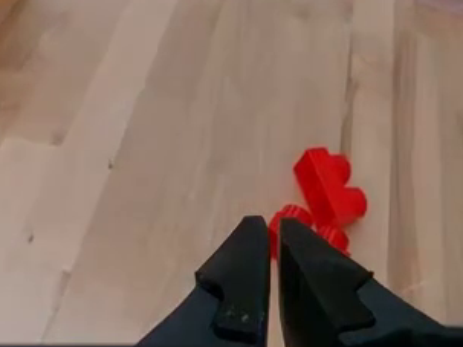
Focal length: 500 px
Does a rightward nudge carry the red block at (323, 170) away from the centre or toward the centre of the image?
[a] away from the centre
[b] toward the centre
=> a
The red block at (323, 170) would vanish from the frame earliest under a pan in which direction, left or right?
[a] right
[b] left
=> b
